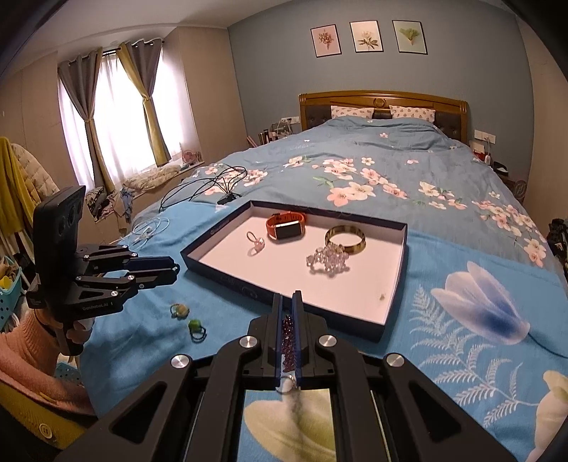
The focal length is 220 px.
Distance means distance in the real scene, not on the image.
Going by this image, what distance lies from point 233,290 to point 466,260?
339mm

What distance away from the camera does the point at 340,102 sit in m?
1.930

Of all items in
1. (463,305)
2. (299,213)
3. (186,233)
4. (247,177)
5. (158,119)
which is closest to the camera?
(463,305)

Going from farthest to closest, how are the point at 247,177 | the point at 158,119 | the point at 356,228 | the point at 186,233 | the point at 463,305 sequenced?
the point at 158,119 → the point at 247,177 → the point at 186,233 → the point at 356,228 → the point at 463,305

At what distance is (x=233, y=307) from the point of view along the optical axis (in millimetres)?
248

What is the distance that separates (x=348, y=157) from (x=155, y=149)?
2305 millimetres

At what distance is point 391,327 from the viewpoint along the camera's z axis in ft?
0.622

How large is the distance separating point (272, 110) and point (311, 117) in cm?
61.3

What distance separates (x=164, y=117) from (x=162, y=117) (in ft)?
0.121

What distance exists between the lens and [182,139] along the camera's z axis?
2.446m

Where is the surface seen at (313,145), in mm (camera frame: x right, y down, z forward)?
(160, -472, 1136)

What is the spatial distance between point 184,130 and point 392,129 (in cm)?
232.9

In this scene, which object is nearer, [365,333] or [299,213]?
[365,333]

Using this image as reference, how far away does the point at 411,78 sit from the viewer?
4.745 ft

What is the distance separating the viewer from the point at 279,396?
0.151m

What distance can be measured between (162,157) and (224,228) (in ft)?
8.036

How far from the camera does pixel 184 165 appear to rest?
2.386 meters

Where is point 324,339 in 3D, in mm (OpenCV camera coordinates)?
(16, 42, 76)

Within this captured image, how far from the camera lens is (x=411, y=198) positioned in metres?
0.586

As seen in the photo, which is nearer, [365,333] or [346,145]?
[365,333]

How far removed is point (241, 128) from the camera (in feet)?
9.207

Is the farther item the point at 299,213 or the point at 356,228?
the point at 299,213

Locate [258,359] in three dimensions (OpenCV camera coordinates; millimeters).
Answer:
(-9, 48, 71)
